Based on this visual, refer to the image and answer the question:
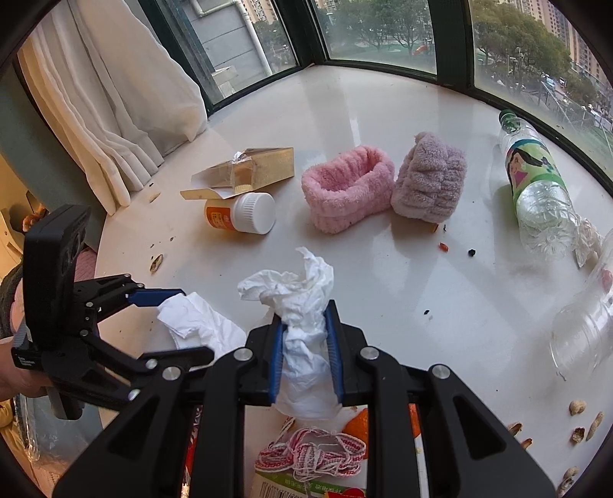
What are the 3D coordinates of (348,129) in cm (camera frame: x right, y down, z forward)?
(6.5, -18.0, 30.3)

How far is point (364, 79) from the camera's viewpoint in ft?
1.373

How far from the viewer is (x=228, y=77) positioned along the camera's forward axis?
0.537 metres

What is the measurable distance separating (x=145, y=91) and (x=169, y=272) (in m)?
0.434

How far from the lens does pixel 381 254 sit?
0.186 m

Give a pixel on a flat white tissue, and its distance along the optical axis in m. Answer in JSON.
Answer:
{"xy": [199, 322], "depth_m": 0.180}

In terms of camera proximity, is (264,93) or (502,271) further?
(264,93)

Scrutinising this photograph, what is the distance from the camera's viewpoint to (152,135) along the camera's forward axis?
0.439 metres

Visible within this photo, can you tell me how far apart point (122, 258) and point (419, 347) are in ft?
1.384

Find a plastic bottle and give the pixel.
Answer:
(536,184)

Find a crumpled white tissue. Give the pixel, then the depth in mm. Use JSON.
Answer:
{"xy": [303, 345], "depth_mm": 94}

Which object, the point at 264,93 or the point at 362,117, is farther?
the point at 264,93

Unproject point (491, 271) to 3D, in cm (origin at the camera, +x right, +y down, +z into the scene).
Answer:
(15.3, 1.4, 14.6)

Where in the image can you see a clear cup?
(586, 318)

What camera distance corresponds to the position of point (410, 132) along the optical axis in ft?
0.867

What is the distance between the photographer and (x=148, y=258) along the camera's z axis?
280mm

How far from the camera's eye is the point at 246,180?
0.212 metres

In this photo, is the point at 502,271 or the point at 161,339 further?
the point at 161,339

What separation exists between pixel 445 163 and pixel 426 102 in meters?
0.278

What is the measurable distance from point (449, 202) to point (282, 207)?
166 millimetres

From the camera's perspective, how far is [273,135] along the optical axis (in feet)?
1.168
